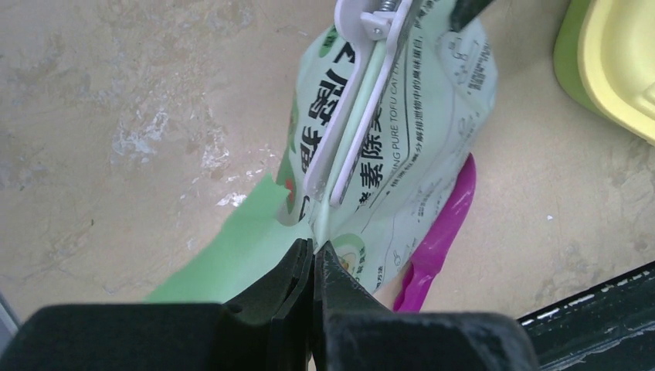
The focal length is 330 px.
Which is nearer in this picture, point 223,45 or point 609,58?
point 609,58

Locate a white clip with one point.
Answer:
(348, 86)

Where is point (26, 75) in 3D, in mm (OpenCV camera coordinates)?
(-302, -112, 325)

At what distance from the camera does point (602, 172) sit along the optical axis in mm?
345

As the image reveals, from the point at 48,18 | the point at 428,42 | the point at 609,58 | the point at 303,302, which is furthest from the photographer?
the point at 48,18

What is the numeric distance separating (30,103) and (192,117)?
0.16m

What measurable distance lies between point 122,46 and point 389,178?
313 millimetres

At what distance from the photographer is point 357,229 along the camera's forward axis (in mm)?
166

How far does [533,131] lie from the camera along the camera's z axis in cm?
33.7

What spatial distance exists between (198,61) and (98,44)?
0.324 feet

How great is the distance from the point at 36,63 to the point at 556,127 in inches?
20.62

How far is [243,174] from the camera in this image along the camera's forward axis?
34.3cm

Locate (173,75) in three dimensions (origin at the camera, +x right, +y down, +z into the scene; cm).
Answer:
(-15.7, -11.2, 32.6)

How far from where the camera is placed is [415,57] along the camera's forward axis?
0.518 ft

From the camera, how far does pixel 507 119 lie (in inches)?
13.18

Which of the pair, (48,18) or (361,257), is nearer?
(361,257)

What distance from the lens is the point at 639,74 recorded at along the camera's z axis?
9.20 inches

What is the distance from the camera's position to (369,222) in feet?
0.56
